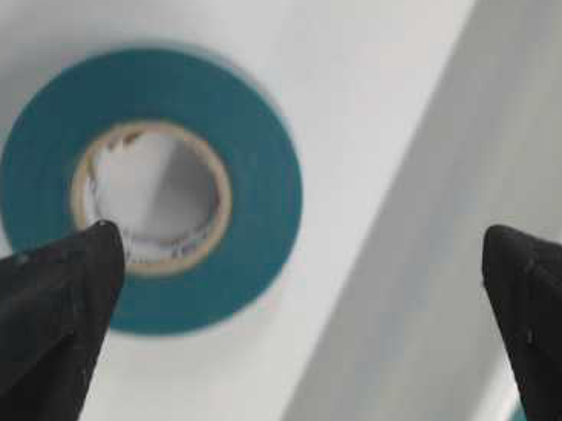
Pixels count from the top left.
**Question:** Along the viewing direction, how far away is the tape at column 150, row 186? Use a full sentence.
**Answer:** The camera's distance to the tape at column 150, row 186 comes out to 24.1 centimetres.

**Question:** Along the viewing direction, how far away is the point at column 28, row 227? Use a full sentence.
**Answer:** The camera's distance to the point at column 28, row 227 comes out to 22.7 centimetres.

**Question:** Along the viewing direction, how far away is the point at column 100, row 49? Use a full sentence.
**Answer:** The camera's distance to the point at column 100, row 49 comes out to 23.2 centimetres.

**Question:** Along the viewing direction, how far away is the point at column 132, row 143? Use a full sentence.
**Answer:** The camera's distance to the point at column 132, row 143 comes out to 23.3 centimetres.

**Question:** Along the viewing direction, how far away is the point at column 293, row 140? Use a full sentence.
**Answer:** The camera's distance to the point at column 293, row 140 comes out to 22.6 centimetres.

